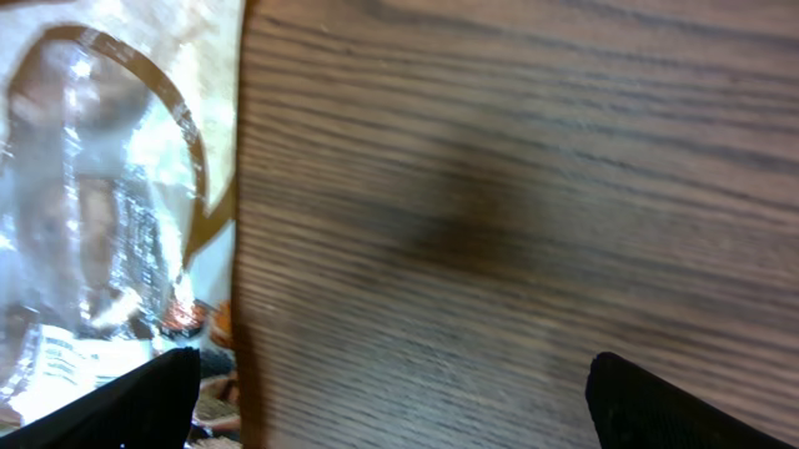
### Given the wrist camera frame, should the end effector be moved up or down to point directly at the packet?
up

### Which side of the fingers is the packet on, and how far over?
left by 8.6 cm

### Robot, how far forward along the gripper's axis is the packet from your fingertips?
6.1 cm

